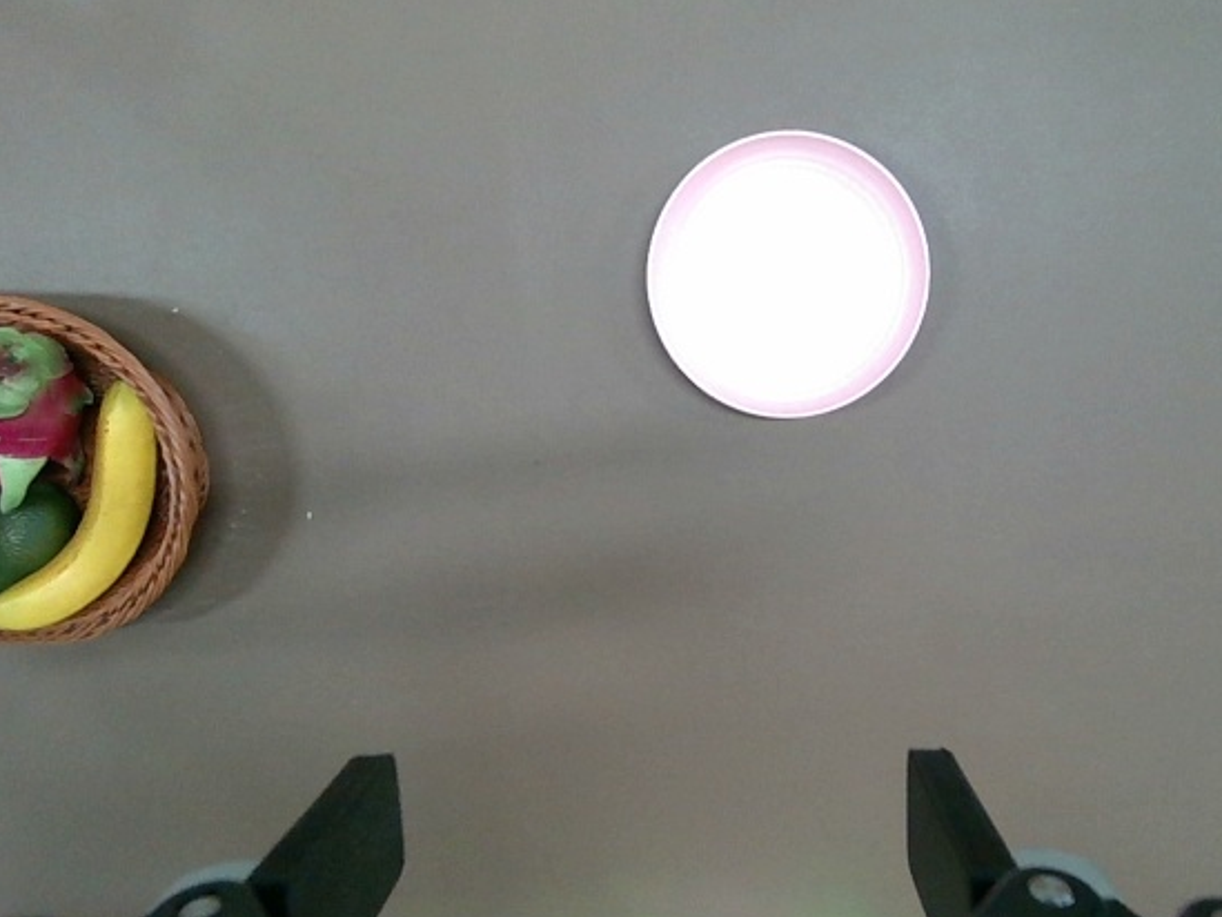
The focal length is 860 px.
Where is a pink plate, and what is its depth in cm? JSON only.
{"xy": [789, 277], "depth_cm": 60.5}
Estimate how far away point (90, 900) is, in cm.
70.6
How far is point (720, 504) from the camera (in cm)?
63.9
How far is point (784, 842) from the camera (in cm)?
68.3
